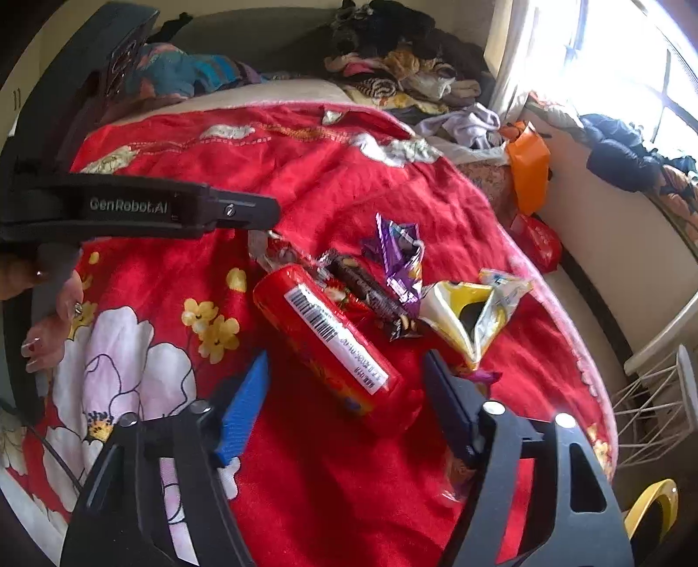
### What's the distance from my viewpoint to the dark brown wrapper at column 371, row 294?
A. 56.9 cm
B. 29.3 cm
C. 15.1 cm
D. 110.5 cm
C

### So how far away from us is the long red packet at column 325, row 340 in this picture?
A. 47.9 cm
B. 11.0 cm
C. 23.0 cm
B

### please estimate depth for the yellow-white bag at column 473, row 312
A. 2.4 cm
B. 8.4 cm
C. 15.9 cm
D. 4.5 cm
C

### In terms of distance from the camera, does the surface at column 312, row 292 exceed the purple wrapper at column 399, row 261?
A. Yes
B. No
B

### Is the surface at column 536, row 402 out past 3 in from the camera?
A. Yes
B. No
A

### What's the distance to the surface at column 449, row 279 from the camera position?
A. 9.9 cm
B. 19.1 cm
B

